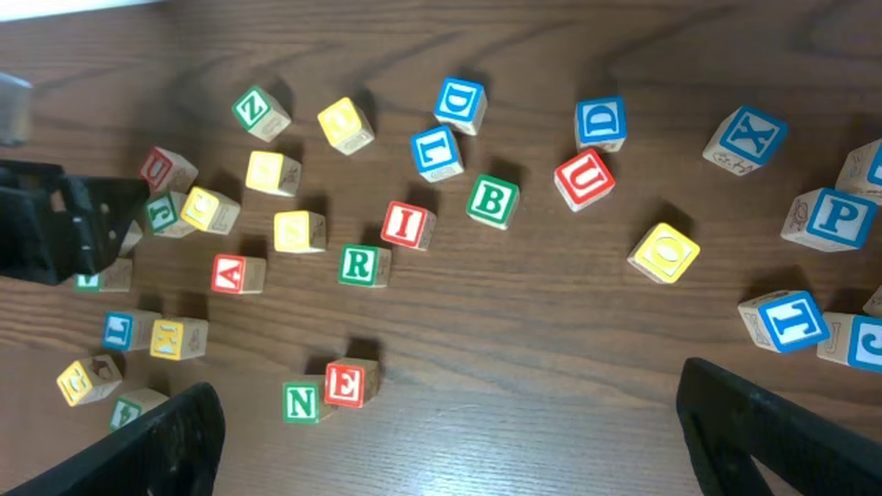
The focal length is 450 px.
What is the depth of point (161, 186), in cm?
39.0
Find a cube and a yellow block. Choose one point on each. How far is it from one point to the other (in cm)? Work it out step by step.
Cube: pixel (663, 255), depth ~ 28.8 cm
Yellow block: pixel (338, 117), depth ~ 35.1 cm
Gap across the image ~ 24.8 cm
Depth gap = 35.1 - 28.8 = 6.3 cm
Distance = sqrt(gap across the image**2 + depth gap**2) = sqrt(24.8**2 + 6.3**2) = 25.6 cm
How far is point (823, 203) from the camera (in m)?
0.269
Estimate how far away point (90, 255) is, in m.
0.302
